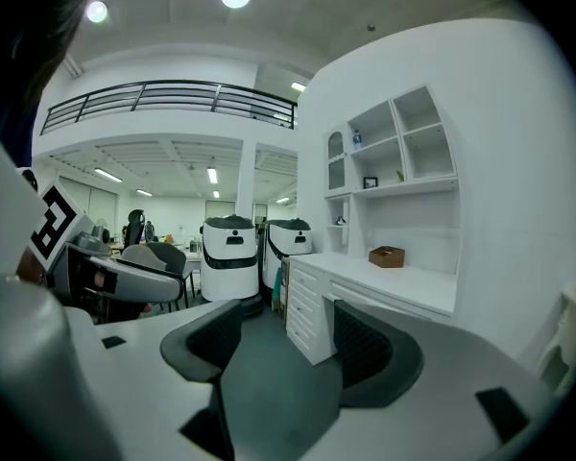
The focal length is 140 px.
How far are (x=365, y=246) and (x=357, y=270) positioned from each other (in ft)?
1.504

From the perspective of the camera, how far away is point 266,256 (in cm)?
173.3

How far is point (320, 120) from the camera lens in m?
1.771

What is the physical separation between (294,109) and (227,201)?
345.6cm

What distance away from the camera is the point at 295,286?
1.045 metres

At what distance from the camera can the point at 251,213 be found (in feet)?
7.045

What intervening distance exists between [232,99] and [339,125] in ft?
7.393

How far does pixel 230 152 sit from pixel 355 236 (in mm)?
2985

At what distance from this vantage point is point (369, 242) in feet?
3.874

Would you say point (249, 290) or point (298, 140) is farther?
point (298, 140)

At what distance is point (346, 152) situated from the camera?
1.044 m

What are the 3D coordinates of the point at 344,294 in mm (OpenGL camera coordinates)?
(276, -313, -657)

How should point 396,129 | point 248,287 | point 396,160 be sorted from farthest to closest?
point 248,287 > point 396,160 > point 396,129

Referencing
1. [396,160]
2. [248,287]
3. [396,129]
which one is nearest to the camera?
[396,129]

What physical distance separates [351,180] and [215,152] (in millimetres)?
2962

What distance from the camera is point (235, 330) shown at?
0.083 meters

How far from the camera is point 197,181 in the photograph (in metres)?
4.117

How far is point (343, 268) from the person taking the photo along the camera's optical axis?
80.1 centimetres

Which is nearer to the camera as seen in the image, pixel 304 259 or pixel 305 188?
pixel 304 259

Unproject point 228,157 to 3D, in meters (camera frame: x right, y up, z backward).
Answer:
(-1.379, 1.679, -3.008)

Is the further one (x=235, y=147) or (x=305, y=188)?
(x=235, y=147)

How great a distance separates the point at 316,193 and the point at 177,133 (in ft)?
7.394

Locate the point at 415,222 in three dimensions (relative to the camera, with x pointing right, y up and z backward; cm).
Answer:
(89.2, 5.7, -83.8)
